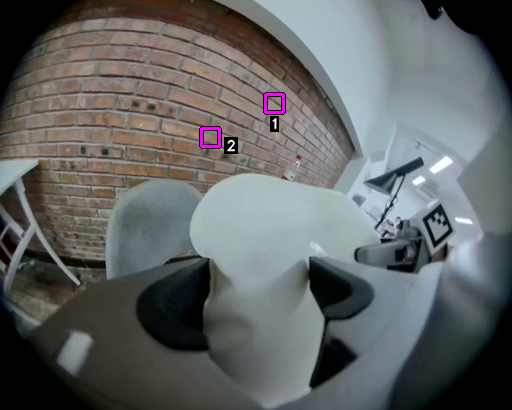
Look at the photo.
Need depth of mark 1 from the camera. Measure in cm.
Around 48.4 cm

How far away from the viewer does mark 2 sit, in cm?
Around 45.0 cm

